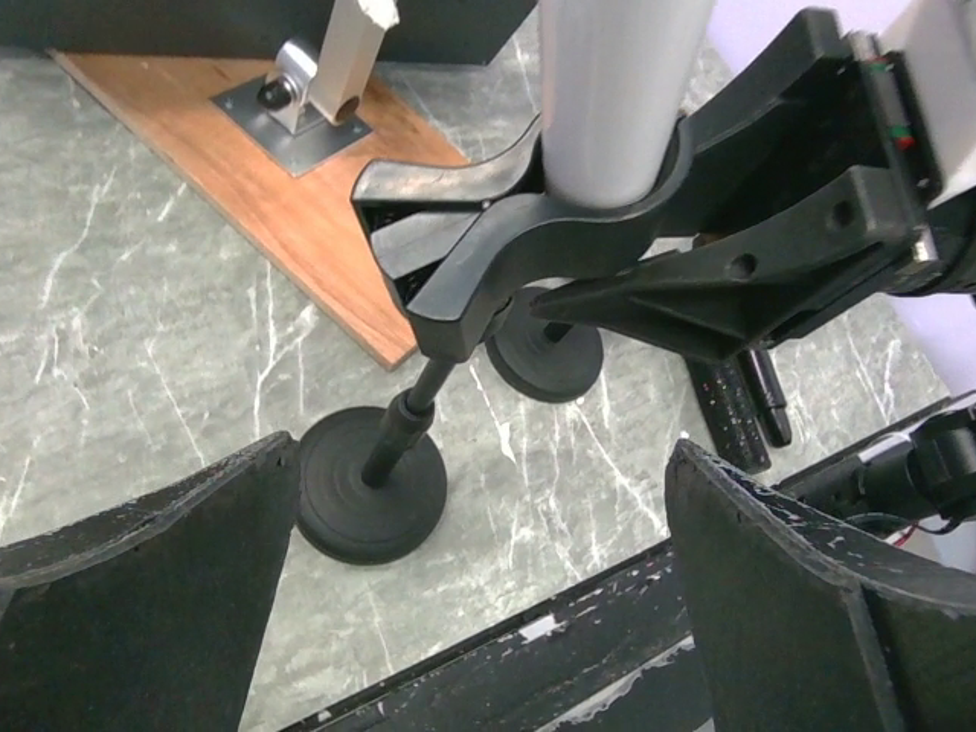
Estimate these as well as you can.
**Question:** Gripper needs to go left or right to reach the black metal stand @ x=545, y=354?
**Answer:** right

**Question:** What's the remaining forward stroke to the black metal stand @ x=545, y=354 (mm)? Number only.
**Answer:** 282

